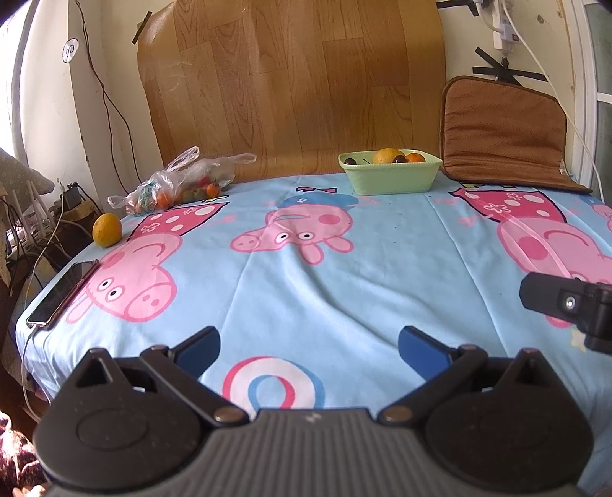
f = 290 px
At what distance from the camera does point (356, 452) appear, in inches?
Answer: About 1.9 inches
Find the depth of point (466, 112). Report lengths in inches.
Answer: About 20.4 inches
I'm wondering how far point (360, 95) is from point (466, 112). Report lengths in inches.
Answer: About 9.8 inches
